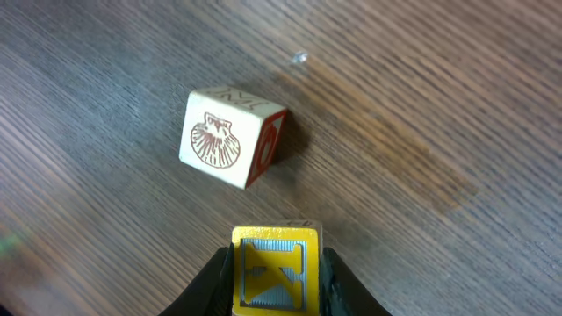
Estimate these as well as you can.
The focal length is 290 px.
[INFO] the shell drawing @ (234, 139) distance from lens: 10.3 cm
[INFO] lens-to-point (221, 113) distance: 10.2 cm
[INFO] sensor-to-yellow letter block @ (273, 262) distance: 8.5 cm
[INFO] camera depth of point (316, 63): 11.6 cm
